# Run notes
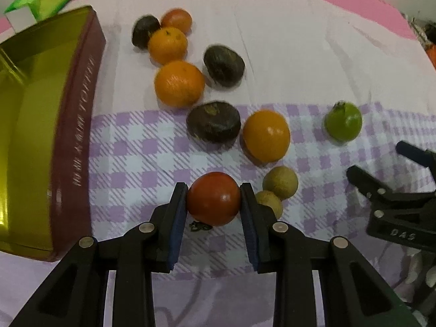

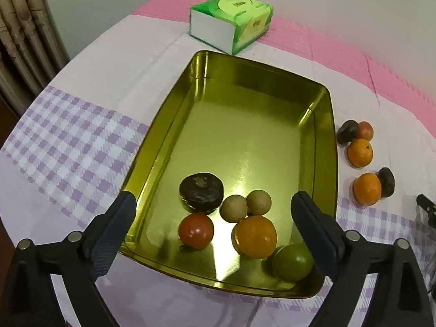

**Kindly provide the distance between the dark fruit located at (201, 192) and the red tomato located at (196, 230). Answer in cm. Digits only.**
3.3

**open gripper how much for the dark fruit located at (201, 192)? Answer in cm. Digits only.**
3.8

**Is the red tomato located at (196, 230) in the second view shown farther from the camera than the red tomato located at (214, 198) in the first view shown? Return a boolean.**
True

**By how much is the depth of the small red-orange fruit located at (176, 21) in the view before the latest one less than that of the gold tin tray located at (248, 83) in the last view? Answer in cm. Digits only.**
8.3

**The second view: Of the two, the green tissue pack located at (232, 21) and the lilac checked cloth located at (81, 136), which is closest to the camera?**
lilac checked cloth

